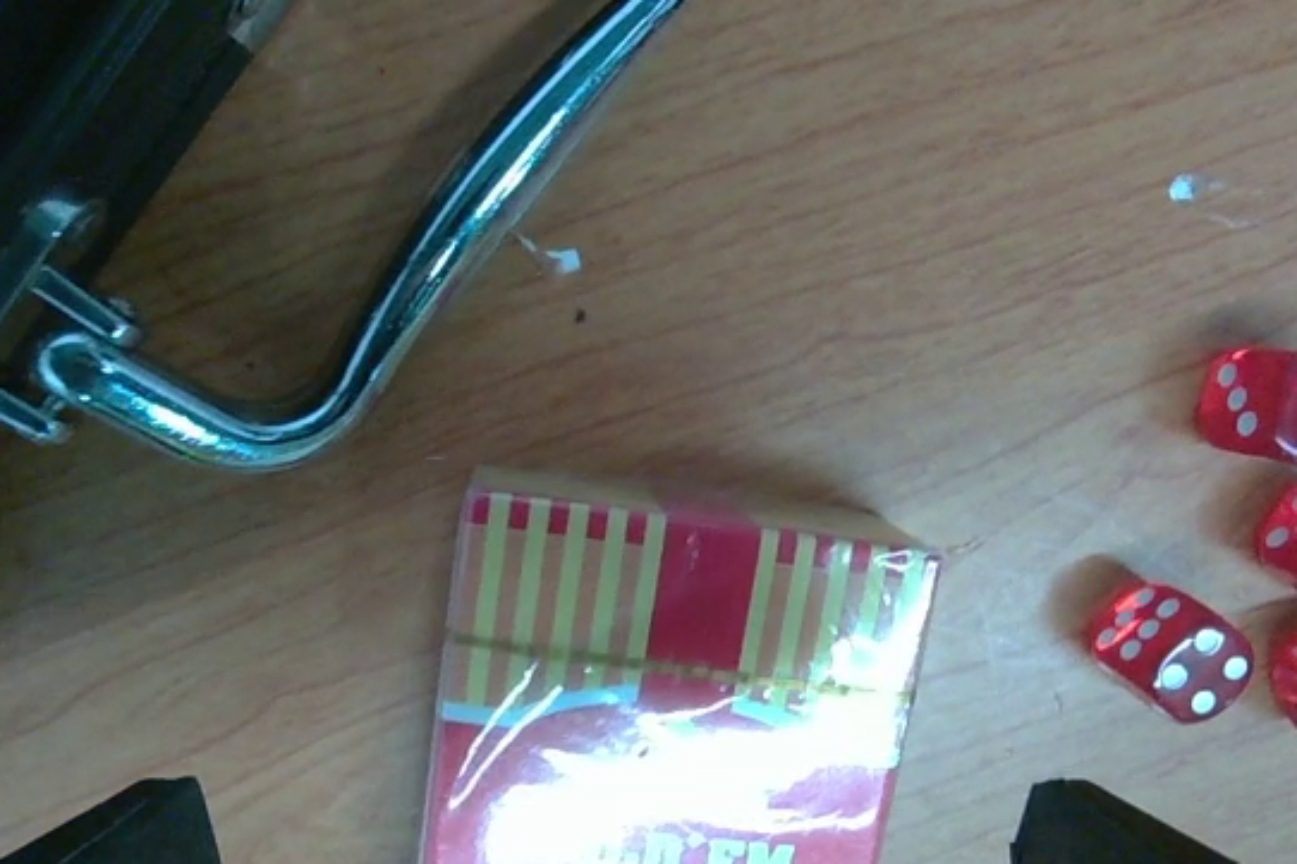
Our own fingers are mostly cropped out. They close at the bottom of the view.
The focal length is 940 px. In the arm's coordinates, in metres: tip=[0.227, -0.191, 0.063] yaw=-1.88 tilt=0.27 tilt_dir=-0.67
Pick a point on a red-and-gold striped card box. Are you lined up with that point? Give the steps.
Red-and-gold striped card box: pixel (678, 676)
Going straight down, the gripper lands at: (592, 717)
Gap right in the picture ≈ 0.011 m
Gap up in the picture ≈ 0.006 m
Picture right, in the arm's axes = (cos(yaw), sin(yaw)) = (cos(-1.88), sin(-1.88)) = (-0.304, -0.953)
Picture up, in the arm's axes = (-sin(yaw), cos(yaw)) = (0.953, -0.304)
Move = gap right · picture right + gap up · picture up = 0.011 · (-0.304, -0.953) + 0.006 · (0.953, -0.304) = (0.002, -0.012) m
New position = tip + move = (0.227, -0.191) + (0.002, -0.012) = (0.229, -0.203) m
Length of the move = √(0.002² + (-0.012)²) = 0.012 m
Lined up (within 0.02 m)? 0.012 < 0.02, so yes
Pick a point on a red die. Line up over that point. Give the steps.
Red die: pixel (1274, 403)
Going straight down, the gripper lands at: (592, 717)
Gap right in the picture ≈ 0.099 m
Gap up in the picture ≈ 0.041 m
Picture right, in the arm's axes = (cos(yaw), sin(yaw)) = (cos(-1.88), sin(-1.88)) = (-0.304, -0.953)
Picture up, in the arm's axes = (-sin(yaw), cos(yaw)) = (0.953, -0.304)
Move = gap right · picture right + gap up · picture up = 0.099 · (-0.304, -0.953) + 0.041 · (0.953, -0.304) = (0.009, -0.107) m
New position = tip + move = (0.227, -0.191) + (0.009, -0.107) = (0.236, -0.298) m
Length of the move = √(0.009² + (-0.107)²) = 0.107 m
Lined up before moving (within 0.02 m)? 0.107 ≥ 0.02, so no
